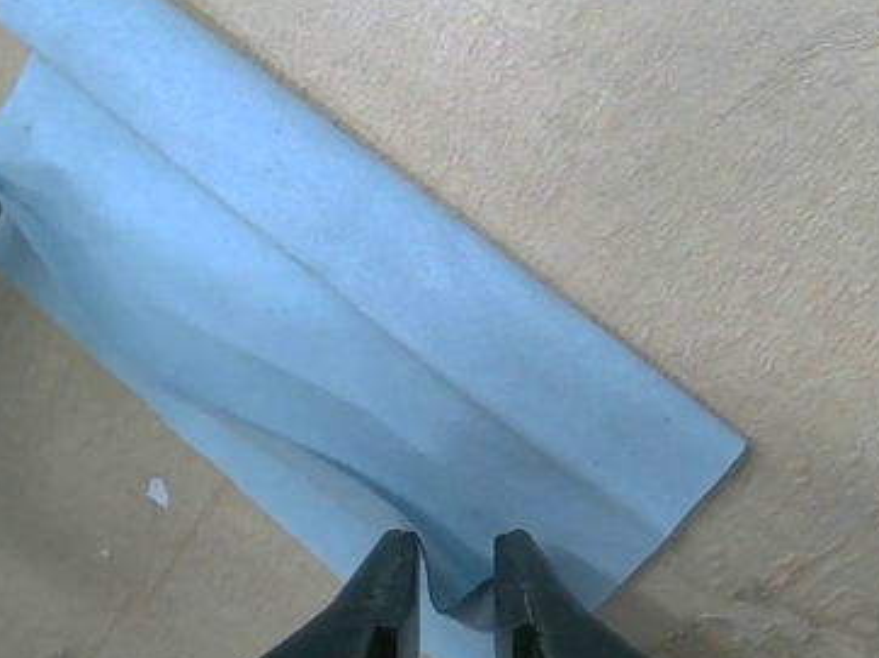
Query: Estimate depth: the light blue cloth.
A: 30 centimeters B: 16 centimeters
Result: B
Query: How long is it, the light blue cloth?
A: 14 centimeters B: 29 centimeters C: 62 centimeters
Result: A
